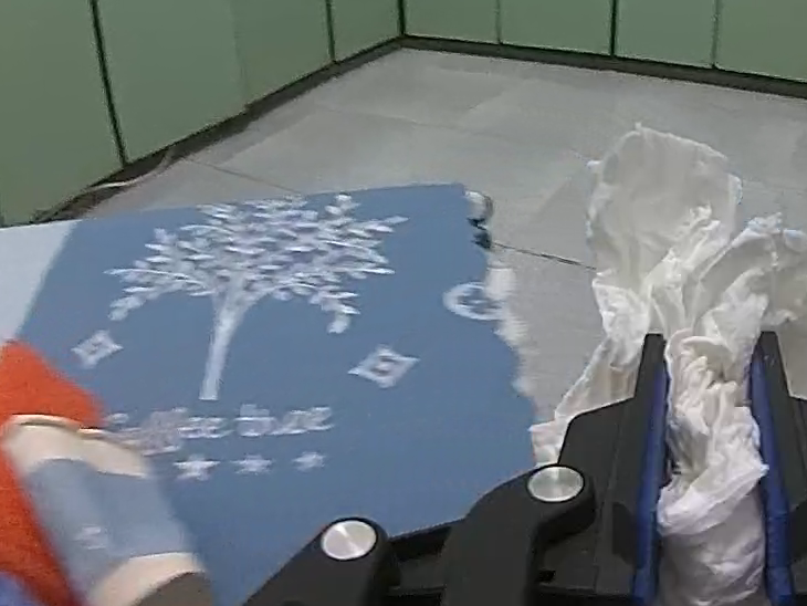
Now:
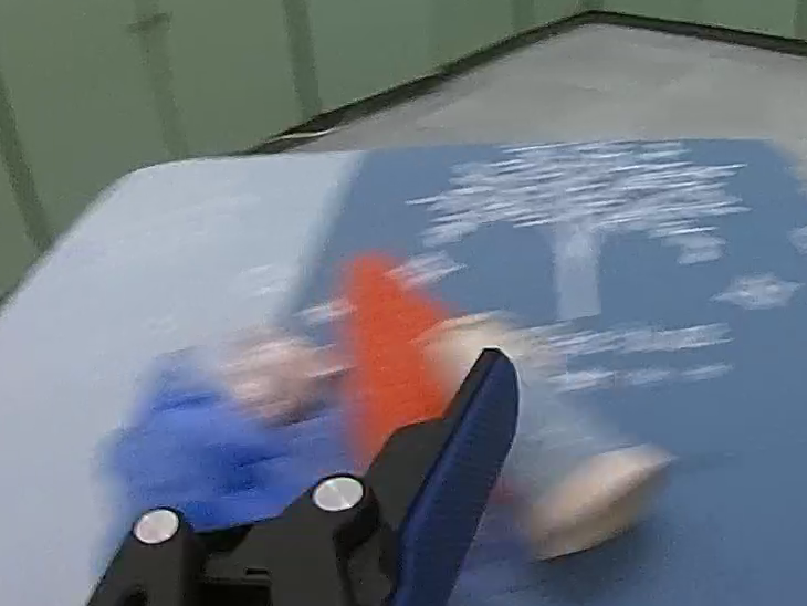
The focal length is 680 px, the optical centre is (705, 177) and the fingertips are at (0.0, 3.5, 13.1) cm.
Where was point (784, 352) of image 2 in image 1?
[389, 437]
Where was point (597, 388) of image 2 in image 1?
[197, 480]
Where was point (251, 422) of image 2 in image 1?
out of view
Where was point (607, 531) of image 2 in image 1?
out of view
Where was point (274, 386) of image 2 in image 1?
out of view
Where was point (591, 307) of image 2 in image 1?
[213, 390]
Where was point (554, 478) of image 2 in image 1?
[94, 583]
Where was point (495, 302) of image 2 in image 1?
[139, 385]
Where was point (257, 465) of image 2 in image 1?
out of view
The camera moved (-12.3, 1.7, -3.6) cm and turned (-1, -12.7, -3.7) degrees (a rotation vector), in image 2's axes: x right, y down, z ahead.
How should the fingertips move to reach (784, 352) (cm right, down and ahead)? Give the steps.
Same point in image 1: (389, 437)
Lens distortion: too large to triangulate
Estimated depth ≈ 31.9 cm
Right of the camera ≈ 3.8 cm
Down from the camera ≈ 8.4 cm
From the fingertips = (right, down, depth) - fingertips = (3.8, 8.4, 31.9) - (0.0, 3.5, 13.1) = (3.8, 4.9, 18.8) cm
If I closed now, would that point be between the fingertips? no
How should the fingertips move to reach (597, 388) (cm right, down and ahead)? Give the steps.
Same point in image 1: (197, 480)
Lens distortion: too large to triangulate
Estimated depth ≈ 29.4 cm
Right of the camera ≈ -4.9 cm
Down from the camera ≈ 9.6 cm
From the fingertips = (right, down, depth) - fingertips = (-4.9, 9.6, 29.4) - (0.0, 3.5, 13.1) = (-4.9, 6.1, 16.3) cm
If I closed now, would that point be between the fingertips? no
